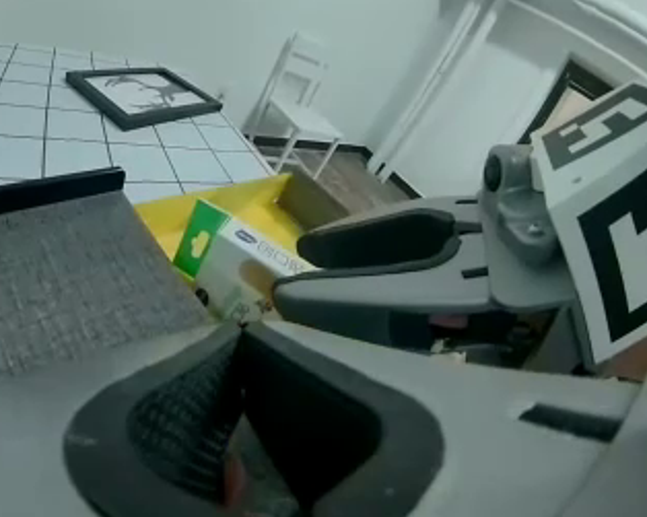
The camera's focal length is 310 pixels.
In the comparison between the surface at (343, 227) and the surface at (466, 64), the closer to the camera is the surface at (343, 227).
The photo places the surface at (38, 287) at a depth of 103 mm.
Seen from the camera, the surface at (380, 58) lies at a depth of 2184 mm.
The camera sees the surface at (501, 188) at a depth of 141 mm.
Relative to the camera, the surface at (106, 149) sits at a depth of 257 mm.
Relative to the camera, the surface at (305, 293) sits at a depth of 147 mm.
